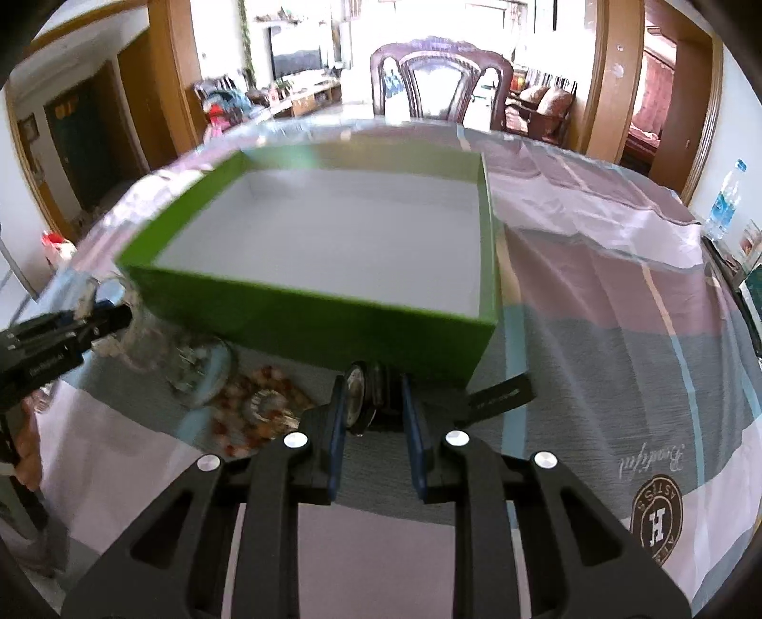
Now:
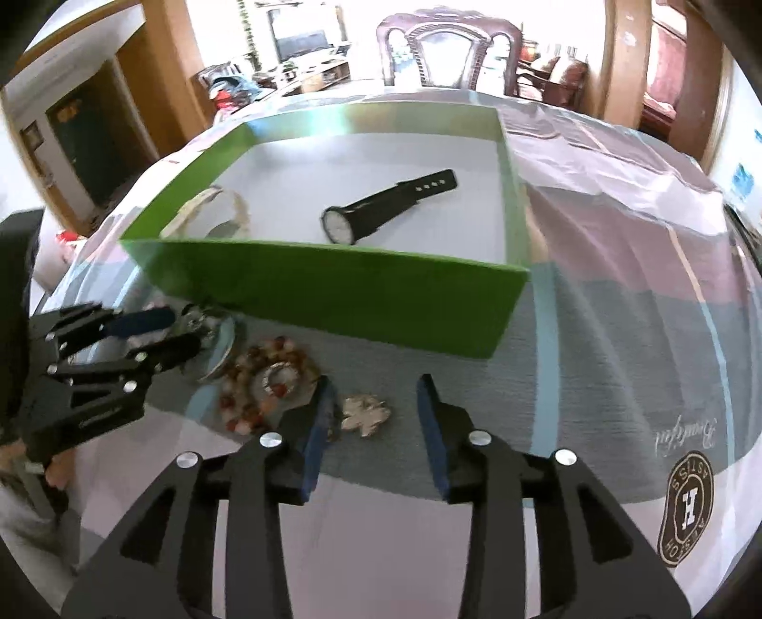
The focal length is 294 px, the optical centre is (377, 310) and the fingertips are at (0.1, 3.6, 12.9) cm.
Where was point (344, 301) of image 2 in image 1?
[332, 336]
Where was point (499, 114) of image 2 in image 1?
[483, 158]
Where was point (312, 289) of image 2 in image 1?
[304, 324]
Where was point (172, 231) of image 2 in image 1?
[165, 258]
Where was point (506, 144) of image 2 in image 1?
[487, 191]
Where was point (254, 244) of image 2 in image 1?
[247, 285]
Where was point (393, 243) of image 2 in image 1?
[377, 283]
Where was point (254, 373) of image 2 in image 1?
[245, 399]
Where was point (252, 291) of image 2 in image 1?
[242, 323]
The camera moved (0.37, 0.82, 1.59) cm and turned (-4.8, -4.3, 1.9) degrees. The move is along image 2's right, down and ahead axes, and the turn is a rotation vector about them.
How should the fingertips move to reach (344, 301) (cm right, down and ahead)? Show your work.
Match in image 1: (332, 336)
Lens distortion: too large to triangulate
Depth ≈ 13.9 cm
Right of the camera = (x − centre x) × depth ÷ focal length = (344 − 377) × 13.9 ÷ 294 = -1.6 cm
Down from the camera = (y − centre y) × depth ÷ focal length = (301 − 310) × 13.9 ÷ 294 = -0.4 cm
Offset = (right, down, depth) − fingertips = (-1.6, -0.4, 13.9) − (0.1, 3.6, 12.9) = (-1.7, -4.0, 1.0) cm
Would the fingertips close on that exact spot? no
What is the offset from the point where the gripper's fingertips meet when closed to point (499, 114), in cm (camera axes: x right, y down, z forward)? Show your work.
Match in image 1: (483, 158)
Lens distortion: too large to triangulate
Depth ≈ 18.5 cm
Right of the camera ≈ 10.0 cm
Down from the camera ≈ -15.9 cm
Offset = (right, down, depth) − fingertips = (10.0, -15.9, 18.5) − (0.1, 3.6, 12.9) = (9.9, -19.5, 5.6) cm
Would the fingertips close on that exact spot? no
